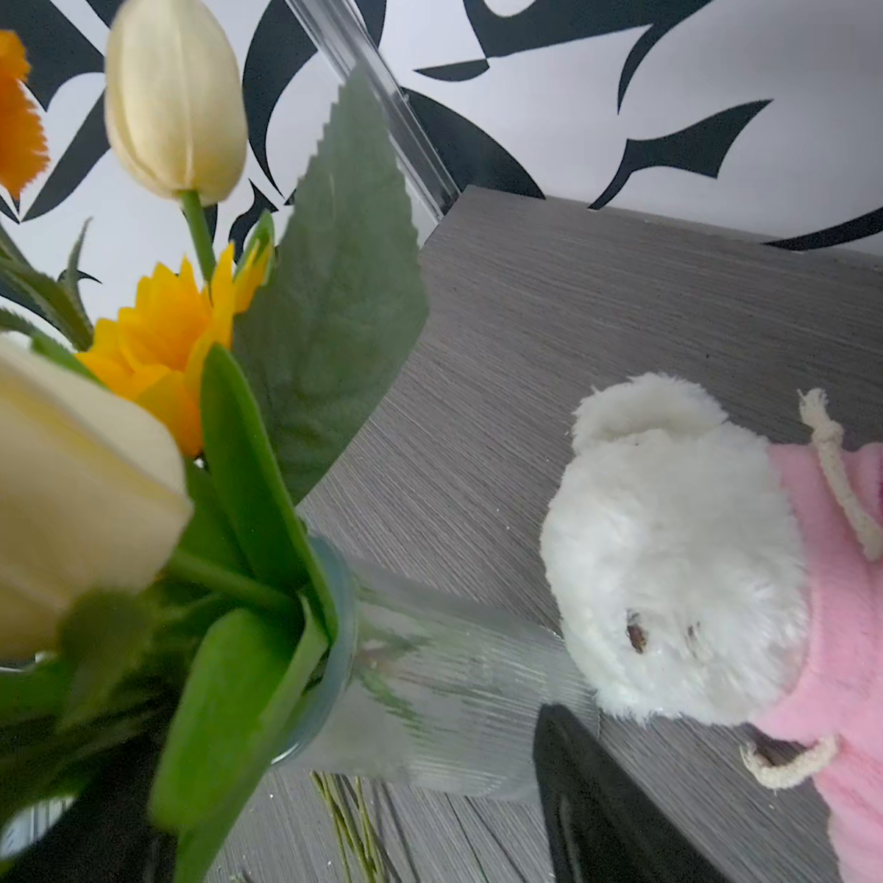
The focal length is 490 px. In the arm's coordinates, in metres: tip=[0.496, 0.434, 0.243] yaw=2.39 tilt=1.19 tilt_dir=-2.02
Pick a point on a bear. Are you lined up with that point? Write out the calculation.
Bear: pixel (681, 550)
Going straight down, the gripper lands at: (654, 792)
Offset right in the image ≈ 0.051 m
Offset up in the image ≈ 0.061 m
Image right, in the arm's axes = (cos(yaw), sin(yaw)) = (cos(2.39), sin(2.39)) = (-0.731, 0.683)
Image up, in the arm's axes = (-sin(yaw), cos(yaw)) = (-0.683, -0.731)
Move = offset right × image right + offset up × image up = 0.051 × (-0.731, 0.683) + 0.061 × (-0.683, -0.731) = (-0.079, -0.010) m
Target = tip + move = (0.496, 0.434) + (-0.079, -0.010) = (0.417, 0.424) m
Length of the move = √((-0.079)² + (-0.010)²) = 0.080 m
Lined up (within 0.02 m)? 0.080 ≥ 0.02, so no
